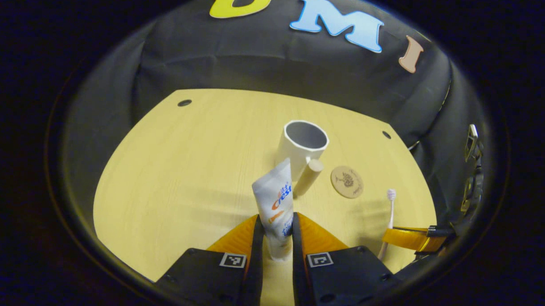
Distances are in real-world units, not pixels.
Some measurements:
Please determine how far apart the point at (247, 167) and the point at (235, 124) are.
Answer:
156 millimetres
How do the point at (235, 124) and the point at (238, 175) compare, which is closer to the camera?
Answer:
The point at (238, 175)
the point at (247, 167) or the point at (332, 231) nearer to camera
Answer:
The point at (332, 231)
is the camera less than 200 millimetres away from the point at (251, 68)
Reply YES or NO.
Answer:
NO
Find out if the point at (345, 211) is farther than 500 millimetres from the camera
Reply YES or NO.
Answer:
NO
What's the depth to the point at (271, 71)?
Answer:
514 millimetres
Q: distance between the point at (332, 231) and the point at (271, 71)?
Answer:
643 millimetres
